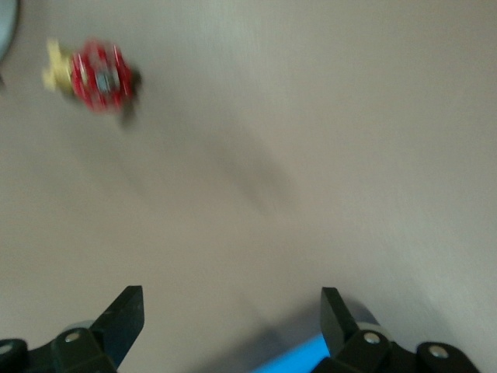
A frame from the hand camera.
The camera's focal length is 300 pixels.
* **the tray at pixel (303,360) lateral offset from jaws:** Right by 5 cm
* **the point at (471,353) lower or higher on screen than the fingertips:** Lower
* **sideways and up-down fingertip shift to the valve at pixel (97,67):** Left by 11 cm / up by 15 cm
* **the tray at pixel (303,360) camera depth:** 23 cm
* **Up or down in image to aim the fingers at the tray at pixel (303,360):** Down
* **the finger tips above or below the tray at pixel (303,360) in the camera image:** Above
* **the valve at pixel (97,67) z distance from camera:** 23 cm
